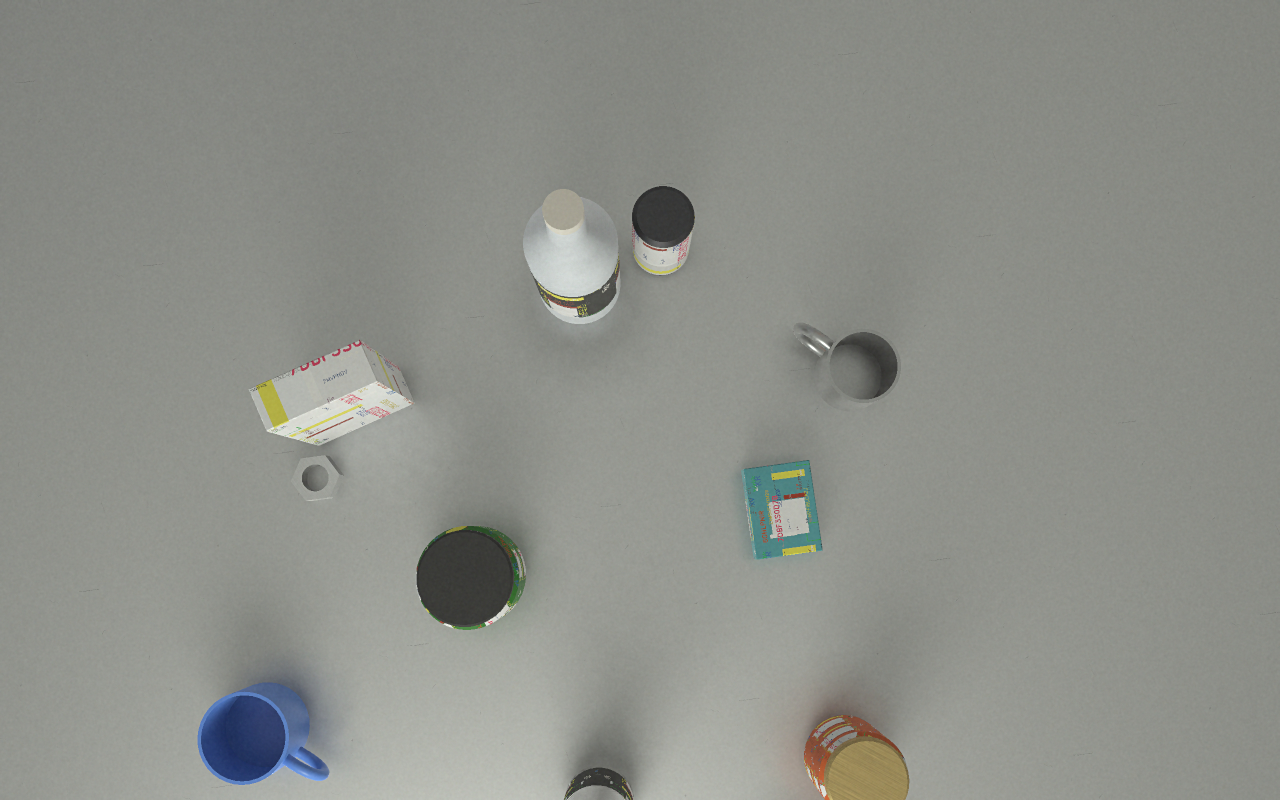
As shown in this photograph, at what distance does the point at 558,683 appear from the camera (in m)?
1.269

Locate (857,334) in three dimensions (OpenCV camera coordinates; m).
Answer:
(0.191, -0.058, 1.230)

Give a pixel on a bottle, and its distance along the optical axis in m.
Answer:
[573,257], 1.076 m

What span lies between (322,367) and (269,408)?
53mm

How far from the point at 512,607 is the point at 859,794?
34.1cm

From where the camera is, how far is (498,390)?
1294 millimetres

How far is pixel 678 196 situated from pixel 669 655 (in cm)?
41.4

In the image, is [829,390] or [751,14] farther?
[751,14]

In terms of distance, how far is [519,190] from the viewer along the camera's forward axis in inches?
51.64

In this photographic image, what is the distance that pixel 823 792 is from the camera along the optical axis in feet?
3.778

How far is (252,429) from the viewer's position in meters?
1.290

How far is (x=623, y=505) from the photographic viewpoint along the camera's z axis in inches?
50.56

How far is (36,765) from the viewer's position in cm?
126.1

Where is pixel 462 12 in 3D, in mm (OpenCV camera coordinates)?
(-168, -368, 1328)

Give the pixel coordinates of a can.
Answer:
(662, 229)

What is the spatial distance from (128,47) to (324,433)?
0.426 meters

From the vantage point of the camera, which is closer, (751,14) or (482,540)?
(482,540)

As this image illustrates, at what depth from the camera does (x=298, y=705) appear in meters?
1.247

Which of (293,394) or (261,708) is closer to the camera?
(293,394)
